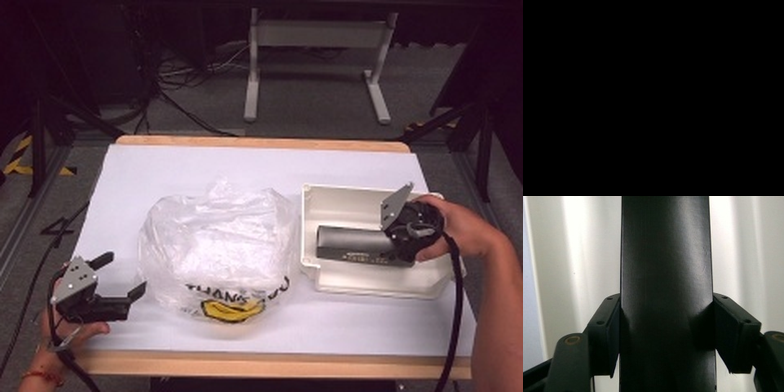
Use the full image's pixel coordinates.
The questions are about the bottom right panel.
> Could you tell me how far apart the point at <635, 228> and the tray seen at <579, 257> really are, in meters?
From the point at <635, 228> to the tray seen at <579, 257> it is 0.082 m.
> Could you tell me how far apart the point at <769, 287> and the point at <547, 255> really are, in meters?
From the point at <769, 287> to the point at <547, 255> it is 0.210 m.
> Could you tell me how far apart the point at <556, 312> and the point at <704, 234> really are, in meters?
From the point at <556, 312> to the point at <704, 234> it is 0.133 m.
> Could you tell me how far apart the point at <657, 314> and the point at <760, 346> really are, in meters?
From the point at <657, 314> to the point at <760, 346> it is 0.044 m.
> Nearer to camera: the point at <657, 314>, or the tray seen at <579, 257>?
Of the tray seen at <579, 257> and the point at <657, 314>, the one nearer the lens is the point at <657, 314>.
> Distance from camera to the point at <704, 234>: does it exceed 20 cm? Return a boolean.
False
